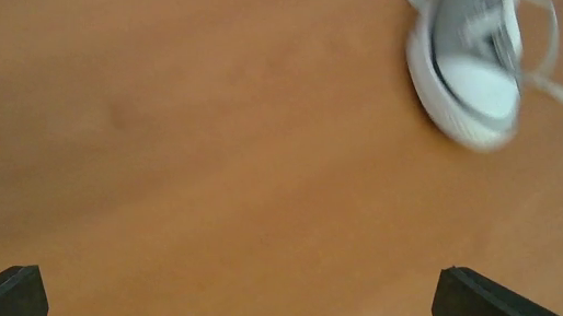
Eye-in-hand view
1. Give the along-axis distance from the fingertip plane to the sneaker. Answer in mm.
About 268 millimeters.
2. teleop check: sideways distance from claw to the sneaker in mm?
180 millimeters right.
